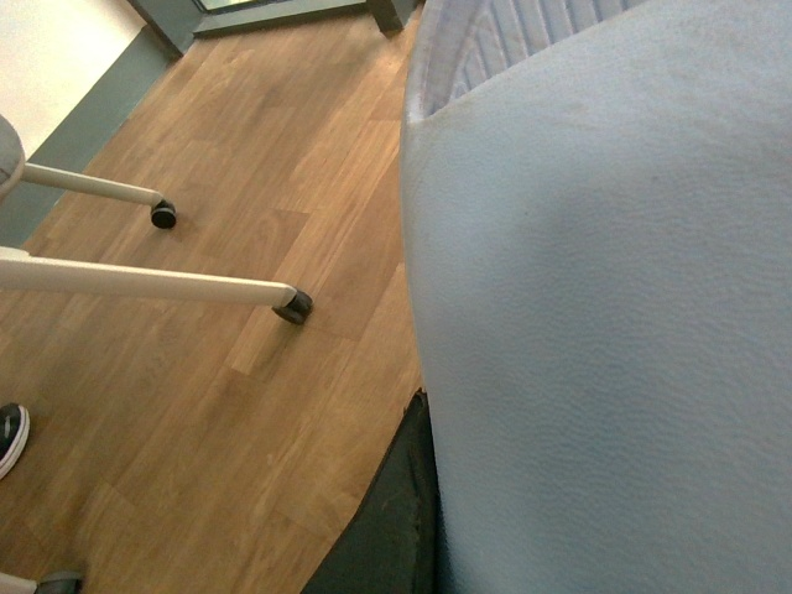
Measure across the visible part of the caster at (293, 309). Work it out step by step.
Physical size ≈ 4.7 cm
Edges: (285, 318), (307, 296)
Apparent size = √((307 − 285)² + (318 − 296)²) = 31 px
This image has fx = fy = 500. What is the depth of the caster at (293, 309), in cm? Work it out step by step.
Distance from the camera = focal length × physical size ÷ apparent size = 500 × 4.7 ÷ 31 = 75.8 cm
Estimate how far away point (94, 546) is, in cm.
73.5
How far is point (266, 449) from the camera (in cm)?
68.4
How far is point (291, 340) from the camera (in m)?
0.765
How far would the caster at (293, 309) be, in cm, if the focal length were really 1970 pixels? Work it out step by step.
Distance from the camera = focal length × physical size ÷ apparent size = 1970 × 4.7 ÷ 31 = 298.7 cm
